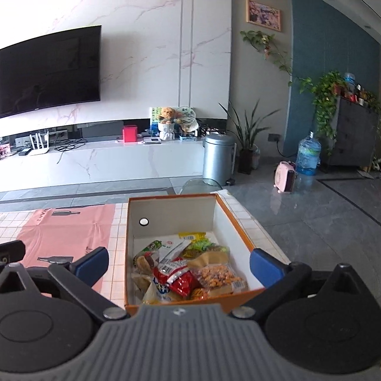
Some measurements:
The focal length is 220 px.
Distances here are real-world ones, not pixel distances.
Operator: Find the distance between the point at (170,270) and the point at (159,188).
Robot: The 3D distance between the point at (170,270) and the point at (159,188) comes to 55.1 in.
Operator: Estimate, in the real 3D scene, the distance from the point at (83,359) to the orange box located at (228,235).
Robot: Between the point at (83,359) and the orange box located at (228,235), the distance is 17.8 in.
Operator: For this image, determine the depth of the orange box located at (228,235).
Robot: The orange box located at (228,235) lies at roughly 18.5 in from the camera.
